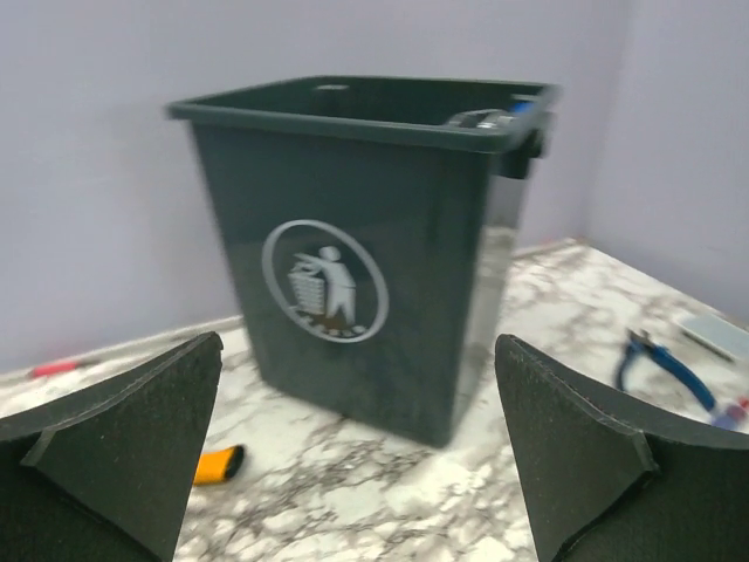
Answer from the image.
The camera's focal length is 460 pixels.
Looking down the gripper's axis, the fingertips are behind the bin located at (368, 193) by 20.2cm.
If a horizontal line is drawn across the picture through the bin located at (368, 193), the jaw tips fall below it.
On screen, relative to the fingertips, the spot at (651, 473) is lower.
